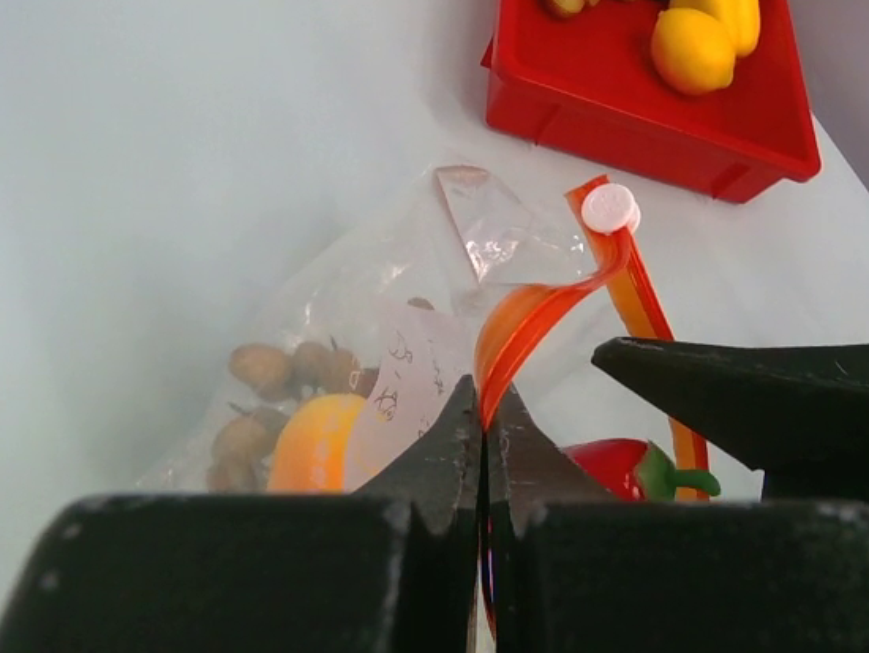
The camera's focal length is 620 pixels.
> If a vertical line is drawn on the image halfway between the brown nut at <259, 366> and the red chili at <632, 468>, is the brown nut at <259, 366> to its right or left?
Left
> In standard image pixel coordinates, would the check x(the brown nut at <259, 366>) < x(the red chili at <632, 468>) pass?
Yes
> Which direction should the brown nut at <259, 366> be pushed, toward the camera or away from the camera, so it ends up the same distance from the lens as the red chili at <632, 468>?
Toward the camera
